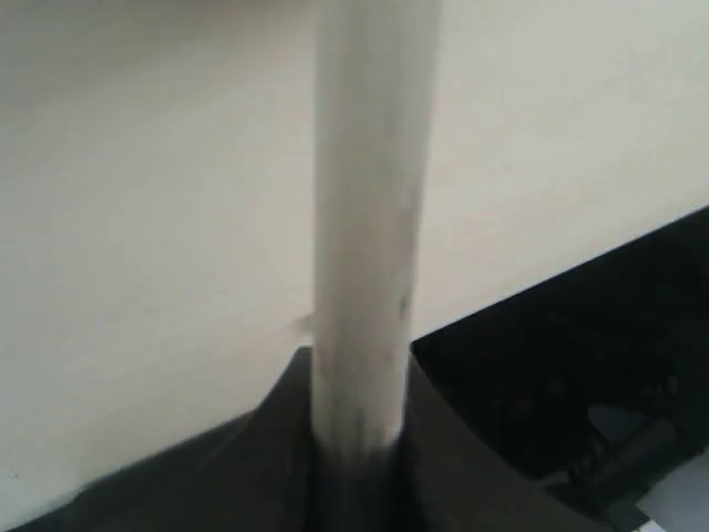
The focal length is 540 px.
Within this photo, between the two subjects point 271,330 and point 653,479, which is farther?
point 653,479

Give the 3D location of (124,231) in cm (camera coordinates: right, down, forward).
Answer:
(-8.3, -0.4, 20.0)

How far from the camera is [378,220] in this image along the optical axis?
0.062 metres

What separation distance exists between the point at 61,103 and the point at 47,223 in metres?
0.043

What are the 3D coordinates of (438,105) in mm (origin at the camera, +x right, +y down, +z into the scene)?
(32, -52, 208)

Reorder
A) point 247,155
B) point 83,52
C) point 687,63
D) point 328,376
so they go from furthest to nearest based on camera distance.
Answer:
point 687,63 → point 247,155 → point 83,52 → point 328,376

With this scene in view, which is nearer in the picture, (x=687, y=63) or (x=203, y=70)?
(x=203, y=70)

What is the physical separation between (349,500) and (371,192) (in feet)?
0.152

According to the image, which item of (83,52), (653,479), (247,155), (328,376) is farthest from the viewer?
(653,479)

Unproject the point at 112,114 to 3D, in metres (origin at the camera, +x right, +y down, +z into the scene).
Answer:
(-0.080, -0.042, 0.184)

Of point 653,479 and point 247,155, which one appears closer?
point 247,155

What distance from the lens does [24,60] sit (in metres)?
0.172

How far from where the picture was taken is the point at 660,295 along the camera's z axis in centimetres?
28.9

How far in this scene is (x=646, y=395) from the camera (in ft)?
1.087

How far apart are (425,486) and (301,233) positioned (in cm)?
15.6

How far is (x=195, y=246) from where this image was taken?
0.209 meters

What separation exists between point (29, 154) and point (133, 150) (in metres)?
0.032

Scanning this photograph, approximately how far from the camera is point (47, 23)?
0.170 m

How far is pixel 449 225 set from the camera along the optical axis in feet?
0.761

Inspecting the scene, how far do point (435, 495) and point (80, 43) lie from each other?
6.77 inches

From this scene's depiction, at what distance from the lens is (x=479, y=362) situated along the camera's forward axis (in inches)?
11.05

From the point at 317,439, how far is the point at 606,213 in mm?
212

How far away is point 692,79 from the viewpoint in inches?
9.06
